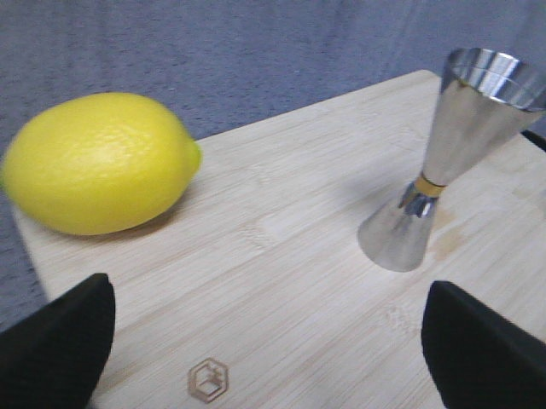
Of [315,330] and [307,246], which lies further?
[307,246]

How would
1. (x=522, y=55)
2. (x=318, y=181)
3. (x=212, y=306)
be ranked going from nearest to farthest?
(x=212, y=306) < (x=318, y=181) < (x=522, y=55)

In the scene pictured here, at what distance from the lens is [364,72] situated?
1.412ft

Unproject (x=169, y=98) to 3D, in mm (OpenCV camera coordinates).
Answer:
(-82, -70, 334)

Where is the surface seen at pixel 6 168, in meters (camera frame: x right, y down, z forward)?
(-0.113, -0.008, 0.180)

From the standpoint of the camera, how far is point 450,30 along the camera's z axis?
0.56 metres

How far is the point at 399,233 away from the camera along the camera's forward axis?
0.756 ft

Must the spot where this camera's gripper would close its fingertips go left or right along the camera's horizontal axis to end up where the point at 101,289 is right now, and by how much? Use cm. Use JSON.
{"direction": "left", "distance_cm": 4.2}

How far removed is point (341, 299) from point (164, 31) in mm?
314

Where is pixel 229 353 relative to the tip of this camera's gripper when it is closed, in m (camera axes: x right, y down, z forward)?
(-0.019, 0.039, 0.067)

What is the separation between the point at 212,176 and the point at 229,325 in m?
0.10

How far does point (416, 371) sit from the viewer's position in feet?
0.66

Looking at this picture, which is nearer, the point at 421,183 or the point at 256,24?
the point at 421,183

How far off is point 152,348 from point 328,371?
77 mm

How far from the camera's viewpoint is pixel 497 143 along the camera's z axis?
0.587 ft

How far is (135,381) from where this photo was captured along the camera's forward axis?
16.7 centimetres

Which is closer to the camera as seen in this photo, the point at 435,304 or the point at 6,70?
the point at 435,304

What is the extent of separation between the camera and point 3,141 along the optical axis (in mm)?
266

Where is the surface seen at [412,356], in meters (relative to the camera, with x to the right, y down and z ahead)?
(0.067, 0.082, 0.205)

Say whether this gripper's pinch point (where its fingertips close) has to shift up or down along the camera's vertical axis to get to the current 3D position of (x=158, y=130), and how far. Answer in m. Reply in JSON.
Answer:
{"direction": "up", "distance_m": 0.058}

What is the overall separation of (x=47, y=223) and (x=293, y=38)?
0.34m

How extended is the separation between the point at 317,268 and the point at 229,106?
6.77 inches

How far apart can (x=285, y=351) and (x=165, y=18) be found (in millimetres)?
357

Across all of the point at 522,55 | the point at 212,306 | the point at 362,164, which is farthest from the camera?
the point at 522,55

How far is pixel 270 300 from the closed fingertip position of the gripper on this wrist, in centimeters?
9.1

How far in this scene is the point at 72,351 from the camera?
0.09m

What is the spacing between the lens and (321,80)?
402 millimetres
